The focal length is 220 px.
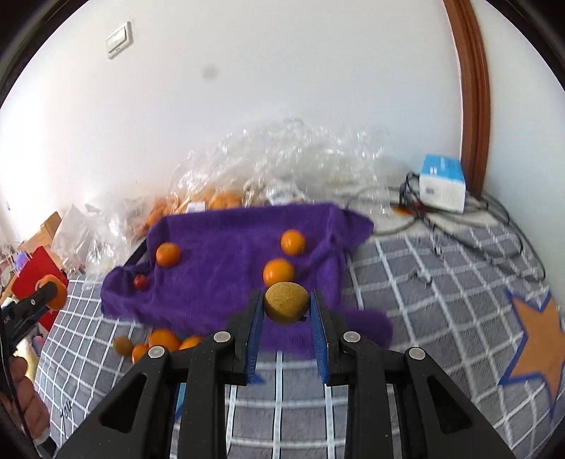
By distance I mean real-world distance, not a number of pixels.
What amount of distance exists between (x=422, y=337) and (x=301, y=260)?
0.171 metres

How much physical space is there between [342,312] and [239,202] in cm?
30.0

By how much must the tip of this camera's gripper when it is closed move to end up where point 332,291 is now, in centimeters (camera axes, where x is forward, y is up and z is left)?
(6.5, -1.0, -4.1)

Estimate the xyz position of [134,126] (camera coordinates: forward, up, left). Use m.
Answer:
(0.395, 0.290, 0.388)

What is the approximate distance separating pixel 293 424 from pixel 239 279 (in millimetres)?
181

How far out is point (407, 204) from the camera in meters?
0.328

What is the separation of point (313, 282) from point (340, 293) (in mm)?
49

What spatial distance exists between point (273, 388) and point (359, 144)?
357 millimetres

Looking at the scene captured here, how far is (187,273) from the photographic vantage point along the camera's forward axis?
29.1 cm

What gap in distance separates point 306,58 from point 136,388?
0.494 meters

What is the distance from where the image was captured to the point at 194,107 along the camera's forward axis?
1.245 ft

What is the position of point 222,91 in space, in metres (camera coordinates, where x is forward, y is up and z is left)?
(0.361, 0.309, 0.133)

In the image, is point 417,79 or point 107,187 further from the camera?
point 107,187

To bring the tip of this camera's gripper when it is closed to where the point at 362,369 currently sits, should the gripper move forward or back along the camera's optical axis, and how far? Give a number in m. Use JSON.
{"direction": "back", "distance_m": 0.072}

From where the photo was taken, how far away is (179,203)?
425mm

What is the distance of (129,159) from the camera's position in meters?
0.448

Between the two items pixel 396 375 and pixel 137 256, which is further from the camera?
pixel 137 256

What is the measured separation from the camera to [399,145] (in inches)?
15.91

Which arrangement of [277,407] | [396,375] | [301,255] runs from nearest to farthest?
1. [396,375]
2. [277,407]
3. [301,255]

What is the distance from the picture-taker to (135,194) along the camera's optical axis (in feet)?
1.681

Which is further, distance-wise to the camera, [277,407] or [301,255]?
[301,255]

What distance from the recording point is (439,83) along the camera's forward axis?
0.295 m

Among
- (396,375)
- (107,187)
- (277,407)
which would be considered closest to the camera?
(396,375)

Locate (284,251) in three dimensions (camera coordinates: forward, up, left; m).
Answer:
(0.284, -0.014, 0.003)

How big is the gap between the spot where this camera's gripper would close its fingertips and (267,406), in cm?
10.9

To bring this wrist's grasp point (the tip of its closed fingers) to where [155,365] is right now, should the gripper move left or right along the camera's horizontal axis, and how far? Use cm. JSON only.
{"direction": "left", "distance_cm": 4.4}

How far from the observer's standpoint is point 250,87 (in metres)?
0.357
